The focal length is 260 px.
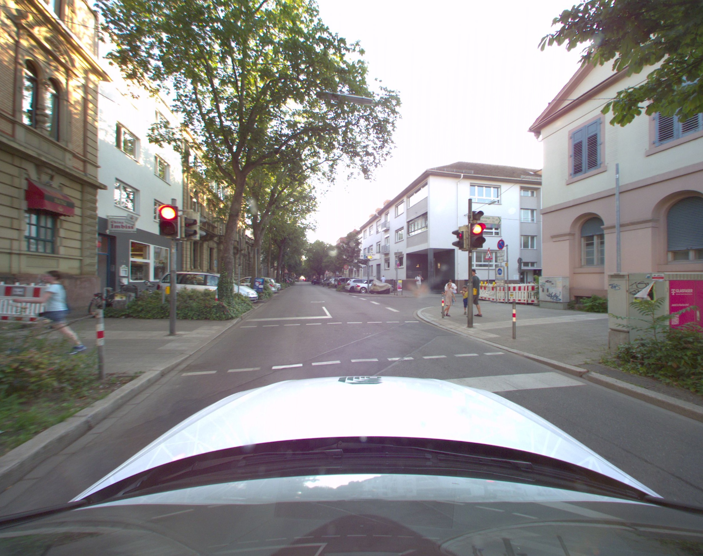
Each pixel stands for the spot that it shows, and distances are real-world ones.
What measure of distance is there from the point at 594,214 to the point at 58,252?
2061 centimetres

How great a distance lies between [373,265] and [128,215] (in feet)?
107

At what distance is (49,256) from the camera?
9130mm

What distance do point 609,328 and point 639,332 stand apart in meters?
0.50

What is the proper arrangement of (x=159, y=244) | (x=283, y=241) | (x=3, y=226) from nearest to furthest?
(x=3, y=226) → (x=159, y=244) → (x=283, y=241)

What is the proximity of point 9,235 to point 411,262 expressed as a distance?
87.2 feet

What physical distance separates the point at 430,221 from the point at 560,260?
12.6 m

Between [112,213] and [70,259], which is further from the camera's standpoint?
[112,213]

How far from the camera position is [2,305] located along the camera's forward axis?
23.5 feet

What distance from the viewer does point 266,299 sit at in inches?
663

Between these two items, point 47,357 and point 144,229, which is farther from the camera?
point 144,229

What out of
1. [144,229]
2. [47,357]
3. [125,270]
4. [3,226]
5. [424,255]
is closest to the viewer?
[47,357]

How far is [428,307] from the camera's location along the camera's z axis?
41.8ft

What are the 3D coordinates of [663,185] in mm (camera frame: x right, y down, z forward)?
(9808, -2863, 8394)

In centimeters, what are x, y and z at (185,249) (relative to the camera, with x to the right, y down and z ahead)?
(-1295, -201, 1995)

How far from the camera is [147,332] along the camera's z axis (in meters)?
6.82

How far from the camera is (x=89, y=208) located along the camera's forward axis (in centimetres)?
1085

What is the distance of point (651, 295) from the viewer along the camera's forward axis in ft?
14.9

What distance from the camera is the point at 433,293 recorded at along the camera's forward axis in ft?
76.7

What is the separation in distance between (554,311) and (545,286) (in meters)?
1.75

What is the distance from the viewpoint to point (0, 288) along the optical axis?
22.7 ft

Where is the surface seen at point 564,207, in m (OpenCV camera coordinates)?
(9.14, -2.97, 11.54)

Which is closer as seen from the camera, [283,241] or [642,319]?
[642,319]
